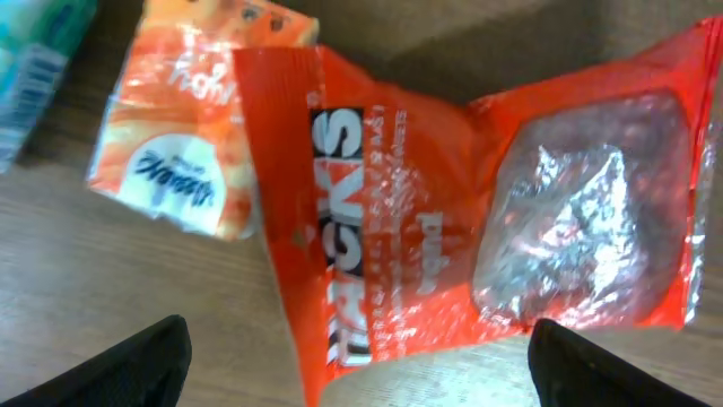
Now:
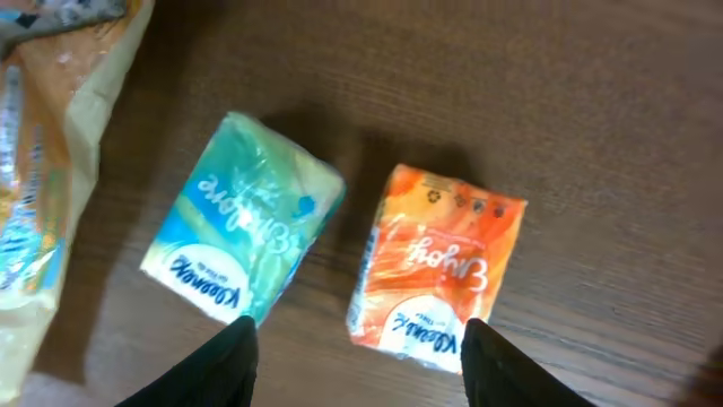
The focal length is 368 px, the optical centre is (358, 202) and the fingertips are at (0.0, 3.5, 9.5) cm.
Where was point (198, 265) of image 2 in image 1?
out of view
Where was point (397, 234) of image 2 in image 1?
[150, 44]
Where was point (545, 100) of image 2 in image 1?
out of view
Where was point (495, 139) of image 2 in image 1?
out of view
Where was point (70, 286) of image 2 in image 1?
out of view
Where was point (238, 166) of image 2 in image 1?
out of view
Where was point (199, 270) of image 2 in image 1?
out of view
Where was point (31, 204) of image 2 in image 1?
out of view
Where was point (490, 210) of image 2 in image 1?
[266, 21]
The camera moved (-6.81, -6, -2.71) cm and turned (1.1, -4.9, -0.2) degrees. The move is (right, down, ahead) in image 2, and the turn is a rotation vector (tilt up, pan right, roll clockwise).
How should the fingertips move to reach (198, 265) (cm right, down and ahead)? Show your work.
Match in image 1: out of view, so can't triangulate
Depth by eye ≈ 14.2 cm
Right of the camera = (x - centre x) × depth / focal length = (198 - 358) × 14.2 / 368 = -6.2 cm
Down from the camera = (y - centre y) × depth / focal length = (265 - 202) × 14.2 / 368 = 2.4 cm
From the fingertips = (right, down, depth) - fingertips = (-6.2, 2.4, 14.2) - (0.0, 3.5, 9.5) = (-6.2, -1.1, 4.7) cm
Between the fingers? no
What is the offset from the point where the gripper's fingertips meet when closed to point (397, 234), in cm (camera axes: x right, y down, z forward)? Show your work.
Match in image 1: (150, 44)
Lens distortion: small
Corrected for the turn = (150, 44) rotated by (-1.1, 4.9, 0.2) degrees = (192, 58)
Disparity in x = 192 - 397 = -205 px
Pixels from centre = 192 - 358 = -166 px
Depth = (focal length × move right - pixels from centre × move ahead) / disparity = (368 × (-6.81) - (-166) × (-2.71)) / (-205) = (-2506.08 - 449.86) / (-205) = -2955.94 / (-205) = 14.4 cm
Right of the camera = (x - centre x) × depth / focal length = (397 - 358) × 14.4 / 368 = 1.5 cm
Down from the camera = (y - centre y) × depth / focal length = (234 - 202) × 14.4 / 368 = 1.3 cm
From the fingertips = (right, down, depth) - fingertips = (1.5, 1.3, 14.4) - (0.0, 3.5, 9.5) = (1.5, -2.2, 4.9) cm
Between the fingers? no
